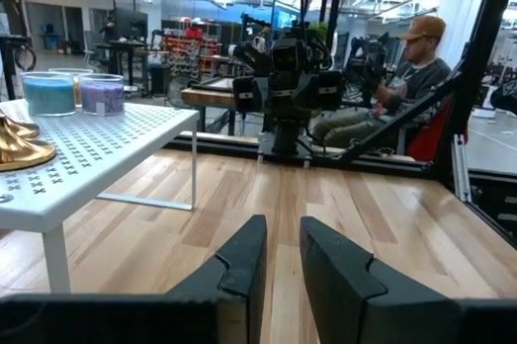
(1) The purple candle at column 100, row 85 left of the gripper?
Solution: yes
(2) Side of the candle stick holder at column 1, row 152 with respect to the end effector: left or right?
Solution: Going by the photo, left.
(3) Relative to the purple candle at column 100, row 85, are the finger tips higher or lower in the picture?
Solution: In the picture, the finger tips appear lower than the purple candle at column 100, row 85.
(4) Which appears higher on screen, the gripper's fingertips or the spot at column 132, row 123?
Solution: In the shot, the spot at column 132, row 123 appears higher than the gripper's fingertips.
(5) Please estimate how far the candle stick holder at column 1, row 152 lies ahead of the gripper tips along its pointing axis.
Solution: Estimated 12.2 cm.
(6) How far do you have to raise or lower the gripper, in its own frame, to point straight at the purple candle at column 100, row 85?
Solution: Go 3.3 cm up.
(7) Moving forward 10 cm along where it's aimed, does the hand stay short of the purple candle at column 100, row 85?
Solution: yes
